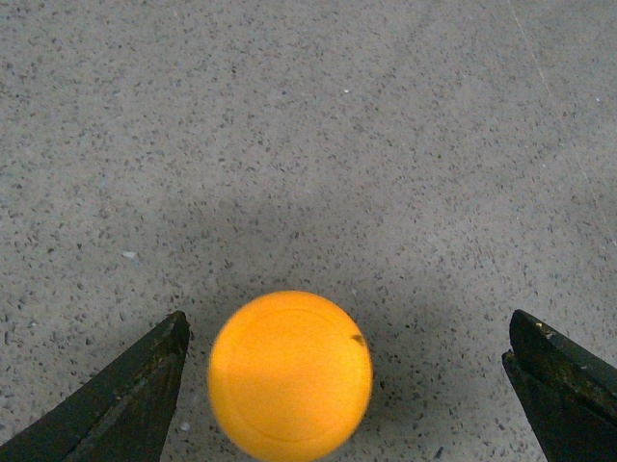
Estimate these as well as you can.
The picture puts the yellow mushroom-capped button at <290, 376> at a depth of 83 mm.
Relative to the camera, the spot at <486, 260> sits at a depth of 205 mm.
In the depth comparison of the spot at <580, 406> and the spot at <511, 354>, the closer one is the spot at <580, 406>.
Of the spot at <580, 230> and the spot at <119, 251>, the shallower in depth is the spot at <119, 251>.
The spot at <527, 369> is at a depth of 89 mm.
